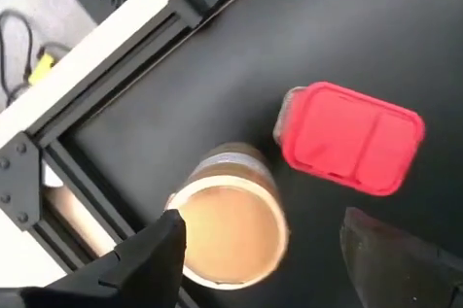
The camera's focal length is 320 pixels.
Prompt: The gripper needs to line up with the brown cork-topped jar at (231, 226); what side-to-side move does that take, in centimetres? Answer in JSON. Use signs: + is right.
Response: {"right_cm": -1.1}

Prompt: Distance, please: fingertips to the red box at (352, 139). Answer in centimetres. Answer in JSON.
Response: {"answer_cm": 9.1}

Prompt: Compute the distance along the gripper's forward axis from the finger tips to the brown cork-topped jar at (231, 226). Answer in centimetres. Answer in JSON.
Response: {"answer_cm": 4.1}

